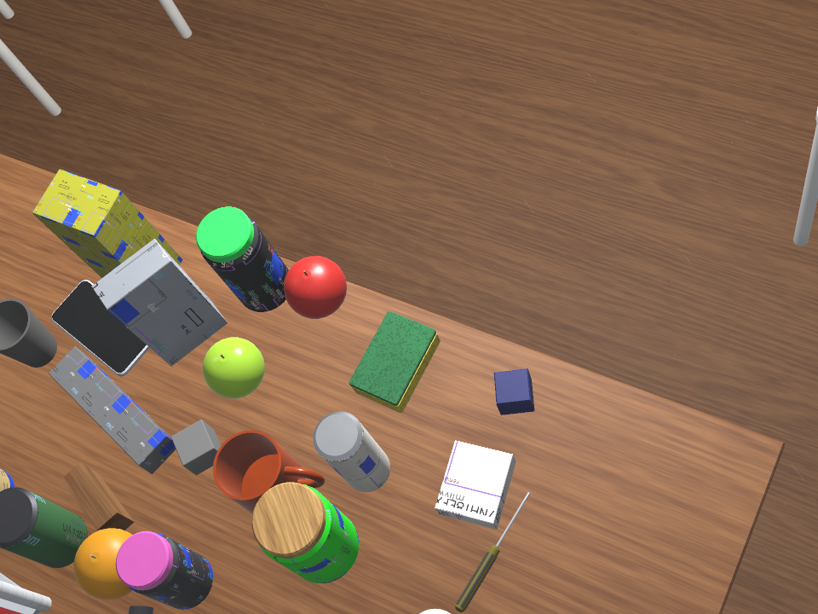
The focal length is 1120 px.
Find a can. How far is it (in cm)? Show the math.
Pixel: (351, 451)
Endpoints: (333, 468), (371, 435)
Apparent size = √((371 − 333)² + (468 − 435)²) = 50 px
Real size ≈ 5.1 cm
Depth = focal length × real size ÷ apparent size = 1120 × 5.1 ÷ 50 = 114.2 cm
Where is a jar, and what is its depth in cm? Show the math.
Pixel: (164, 570)
Endpoints: (150, 597), (178, 542)
Apparent size = √((178 − 150)² + (597 − 542)²) = 62 px
Real size ≈ 6.1 cm
Depth = focal length × real size ÷ apparent size = 1120 × 6.1 ÷ 62 = 110.2 cm
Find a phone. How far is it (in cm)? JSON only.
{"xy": [99, 330], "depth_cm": 141.2}
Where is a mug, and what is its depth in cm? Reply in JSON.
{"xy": [256, 468], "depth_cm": 129.3}
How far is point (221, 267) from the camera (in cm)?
126.3
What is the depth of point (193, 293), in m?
1.298
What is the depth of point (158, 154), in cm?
267.2
